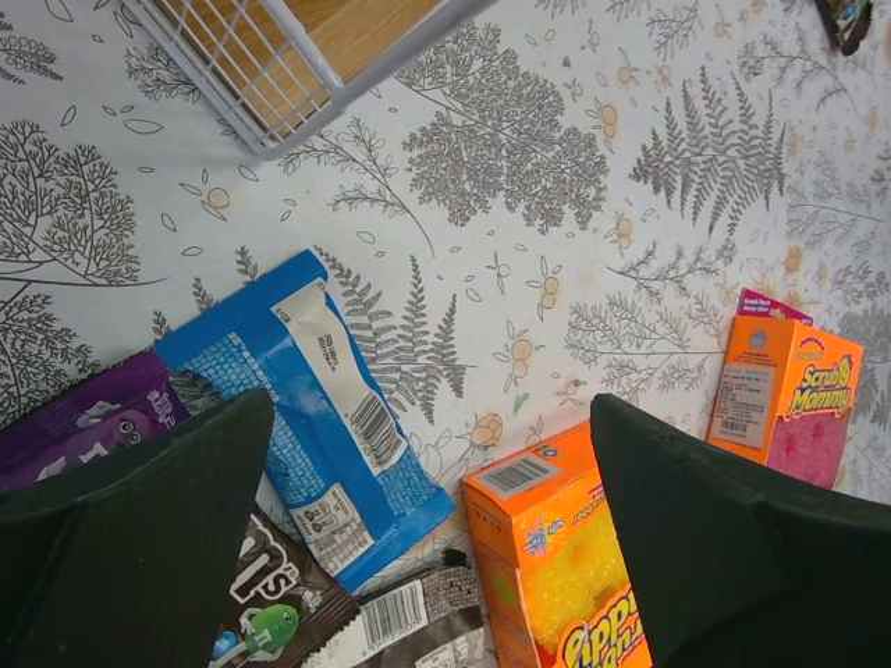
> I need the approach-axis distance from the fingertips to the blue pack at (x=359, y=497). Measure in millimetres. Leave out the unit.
11
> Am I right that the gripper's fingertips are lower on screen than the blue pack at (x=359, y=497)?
no
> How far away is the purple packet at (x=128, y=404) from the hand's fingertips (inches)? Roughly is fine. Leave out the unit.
4
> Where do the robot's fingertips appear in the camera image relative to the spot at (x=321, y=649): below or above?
above
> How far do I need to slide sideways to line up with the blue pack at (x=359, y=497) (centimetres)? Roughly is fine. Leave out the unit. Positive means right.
-3
